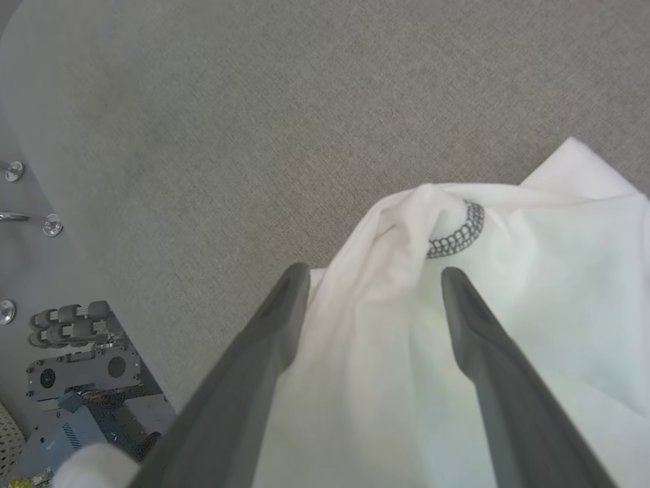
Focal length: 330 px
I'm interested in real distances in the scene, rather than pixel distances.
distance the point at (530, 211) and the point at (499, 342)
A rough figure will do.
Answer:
~67 millimetres
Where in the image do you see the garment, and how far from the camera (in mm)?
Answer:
(571, 306), 109 millimetres
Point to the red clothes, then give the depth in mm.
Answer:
I don't see any red clothes in this image.
